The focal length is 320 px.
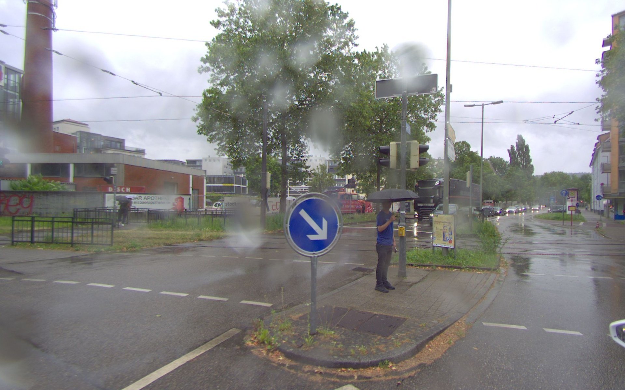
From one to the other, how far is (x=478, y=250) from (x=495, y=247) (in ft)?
2.64

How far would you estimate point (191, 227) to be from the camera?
16.8 m

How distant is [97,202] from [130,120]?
279 inches

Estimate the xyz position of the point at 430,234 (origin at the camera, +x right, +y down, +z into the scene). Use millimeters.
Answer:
(3218, 990, 8907)

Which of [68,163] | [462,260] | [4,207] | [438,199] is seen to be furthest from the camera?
[68,163]

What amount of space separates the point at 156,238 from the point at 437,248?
1020 cm

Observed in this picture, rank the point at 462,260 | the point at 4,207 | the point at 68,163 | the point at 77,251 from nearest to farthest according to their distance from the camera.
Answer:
the point at 462,260
the point at 77,251
the point at 4,207
the point at 68,163

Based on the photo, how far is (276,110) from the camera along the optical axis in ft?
11.2

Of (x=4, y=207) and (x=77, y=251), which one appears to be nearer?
(x=77, y=251)

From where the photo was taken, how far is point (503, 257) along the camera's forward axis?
9.67 metres

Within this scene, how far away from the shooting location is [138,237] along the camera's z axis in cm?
1270

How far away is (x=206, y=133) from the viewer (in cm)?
2572

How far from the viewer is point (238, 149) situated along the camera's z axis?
2541 centimetres

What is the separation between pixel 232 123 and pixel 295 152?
4681 millimetres

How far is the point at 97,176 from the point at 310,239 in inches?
1151

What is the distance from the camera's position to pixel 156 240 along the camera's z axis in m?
12.0

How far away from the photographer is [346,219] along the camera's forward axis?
3.59 metres

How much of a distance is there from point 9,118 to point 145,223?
132ft

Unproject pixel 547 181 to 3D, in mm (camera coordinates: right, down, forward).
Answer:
(21664, -1444, 29913)

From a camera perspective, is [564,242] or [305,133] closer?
[305,133]

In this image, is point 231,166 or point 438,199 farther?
point 231,166

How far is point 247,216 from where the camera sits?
3395mm

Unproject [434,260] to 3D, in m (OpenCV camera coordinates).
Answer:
(3.14, 1.58, 8.39)
